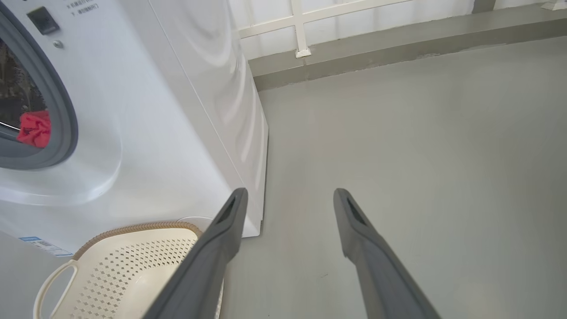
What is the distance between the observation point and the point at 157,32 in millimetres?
233

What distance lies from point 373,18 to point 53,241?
1.555 m

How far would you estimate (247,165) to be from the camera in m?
0.494

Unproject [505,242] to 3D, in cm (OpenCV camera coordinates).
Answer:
(43.2, 12.6, 39.9)

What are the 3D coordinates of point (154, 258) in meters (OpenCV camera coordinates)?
(-0.298, 0.192, 0.507)

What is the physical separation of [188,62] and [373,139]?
560 mm

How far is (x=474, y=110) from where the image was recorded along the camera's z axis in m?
0.659

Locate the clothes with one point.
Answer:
[34, 128]

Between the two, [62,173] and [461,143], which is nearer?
[62,173]

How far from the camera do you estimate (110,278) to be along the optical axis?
47.5 cm

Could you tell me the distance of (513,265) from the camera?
0.370 meters

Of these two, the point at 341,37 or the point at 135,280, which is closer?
the point at 135,280

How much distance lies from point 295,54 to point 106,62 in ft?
3.539

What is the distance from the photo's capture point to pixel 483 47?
35.79 inches

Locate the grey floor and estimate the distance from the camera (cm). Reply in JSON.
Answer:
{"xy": [421, 155], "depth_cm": 59.0}

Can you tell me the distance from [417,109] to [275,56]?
30.69 inches

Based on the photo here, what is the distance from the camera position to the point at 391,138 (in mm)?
659

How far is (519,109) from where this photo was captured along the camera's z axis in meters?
0.619

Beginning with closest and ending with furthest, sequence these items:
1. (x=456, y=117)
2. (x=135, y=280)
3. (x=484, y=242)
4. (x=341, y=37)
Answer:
(x=484, y=242) → (x=135, y=280) → (x=456, y=117) → (x=341, y=37)
